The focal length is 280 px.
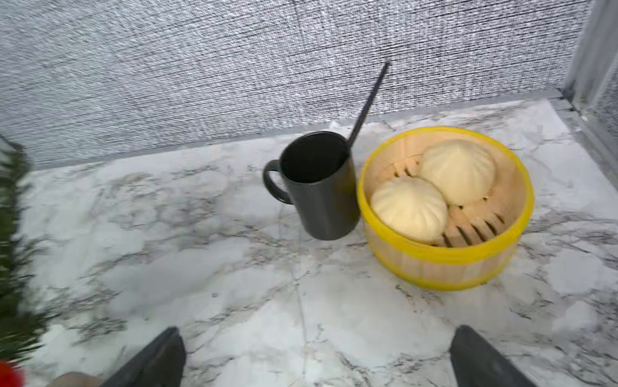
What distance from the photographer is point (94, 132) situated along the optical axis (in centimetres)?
61.7

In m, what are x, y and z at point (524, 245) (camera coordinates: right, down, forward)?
(0.223, 0.050, 0.280)

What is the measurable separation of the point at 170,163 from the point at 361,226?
417mm

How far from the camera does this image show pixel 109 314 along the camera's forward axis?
36.7 centimetres

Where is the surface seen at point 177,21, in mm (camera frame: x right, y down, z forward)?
(-200, -244, 426)

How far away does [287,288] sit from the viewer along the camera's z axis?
32.2 cm

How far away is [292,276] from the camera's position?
33.0cm

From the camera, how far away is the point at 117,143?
625 millimetres

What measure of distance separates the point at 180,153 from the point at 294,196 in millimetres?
384

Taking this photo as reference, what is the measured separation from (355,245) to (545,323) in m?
0.18

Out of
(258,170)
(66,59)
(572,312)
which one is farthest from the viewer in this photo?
(66,59)

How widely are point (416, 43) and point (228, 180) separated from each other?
1.160 ft

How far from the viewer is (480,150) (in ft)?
0.95

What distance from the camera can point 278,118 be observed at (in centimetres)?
51.7

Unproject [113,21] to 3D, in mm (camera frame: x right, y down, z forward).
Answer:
(-309, -254, 444)

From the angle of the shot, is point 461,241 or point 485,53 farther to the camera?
point 485,53

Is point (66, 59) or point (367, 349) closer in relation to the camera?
point (367, 349)

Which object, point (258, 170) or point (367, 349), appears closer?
point (367, 349)

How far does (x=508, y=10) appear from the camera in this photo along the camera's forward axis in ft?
1.14

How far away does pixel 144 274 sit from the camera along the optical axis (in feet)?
1.30

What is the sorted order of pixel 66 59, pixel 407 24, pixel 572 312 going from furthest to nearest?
pixel 66 59 > pixel 407 24 > pixel 572 312

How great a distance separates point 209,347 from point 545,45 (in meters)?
0.56

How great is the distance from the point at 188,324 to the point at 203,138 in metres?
0.36
